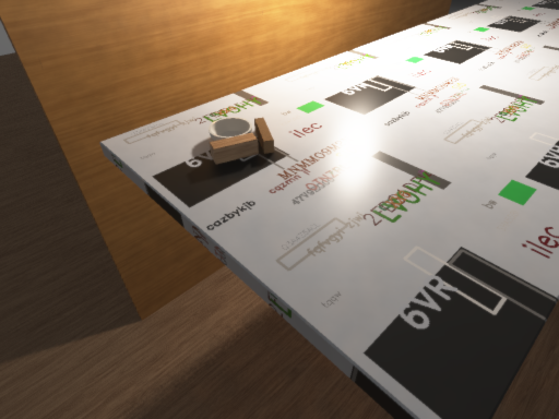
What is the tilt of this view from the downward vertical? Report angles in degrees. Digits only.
50

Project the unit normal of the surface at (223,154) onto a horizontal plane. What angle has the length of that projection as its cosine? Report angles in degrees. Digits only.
0

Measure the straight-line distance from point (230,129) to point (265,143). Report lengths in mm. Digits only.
100

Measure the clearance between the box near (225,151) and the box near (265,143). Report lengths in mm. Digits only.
9

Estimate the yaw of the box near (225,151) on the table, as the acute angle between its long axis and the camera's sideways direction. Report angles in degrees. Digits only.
24

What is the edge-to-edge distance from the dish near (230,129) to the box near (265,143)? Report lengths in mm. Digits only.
8

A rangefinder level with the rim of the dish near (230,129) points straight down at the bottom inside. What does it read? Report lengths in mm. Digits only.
20

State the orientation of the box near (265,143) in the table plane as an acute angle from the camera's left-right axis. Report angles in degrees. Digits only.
77

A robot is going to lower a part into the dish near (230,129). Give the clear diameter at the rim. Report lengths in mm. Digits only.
65

